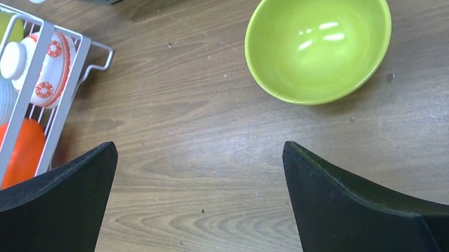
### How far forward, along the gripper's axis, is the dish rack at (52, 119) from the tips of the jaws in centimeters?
19.4 centimeters

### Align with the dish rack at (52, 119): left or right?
left

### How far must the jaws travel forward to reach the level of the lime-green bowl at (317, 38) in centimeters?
13.9 centimeters

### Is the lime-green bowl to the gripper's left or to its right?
right

